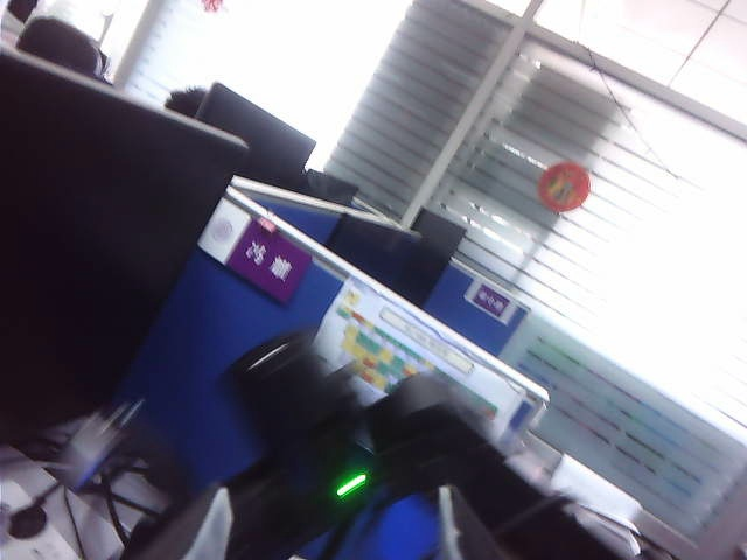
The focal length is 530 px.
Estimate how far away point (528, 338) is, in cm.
187.7
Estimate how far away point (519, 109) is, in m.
1.891
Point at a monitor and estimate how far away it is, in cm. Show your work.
Location: (281, 151)
Endpoints: (199, 111), (302, 174)
Span in the image = √((302 − 199)² + (174 − 111)²) = 121 px
Real span ≈ 30.3 cm
Distance from the camera = focal length × real span / span in the image = 530 × 30.3 / 121 = 132.7 cm
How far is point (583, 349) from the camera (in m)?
1.829
